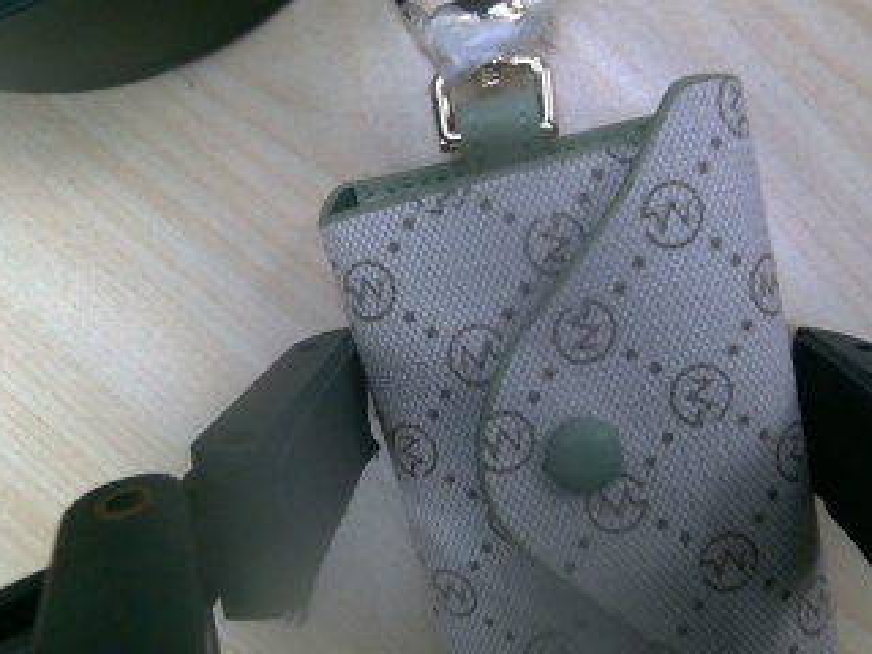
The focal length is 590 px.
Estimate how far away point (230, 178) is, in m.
0.102
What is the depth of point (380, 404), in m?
0.083
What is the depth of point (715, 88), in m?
0.075
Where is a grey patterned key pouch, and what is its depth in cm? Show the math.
Position in the image: (557, 279)
Opposite edges: (386, 435), (790, 358)
Span in the image = √((790 - 386)² + (435 - 358)²) = 411 px
Physical span ≈ 5.8 cm
Depth = focal length × physical span / span in the image = 590 × 5.8 / 411 = 8.3 cm
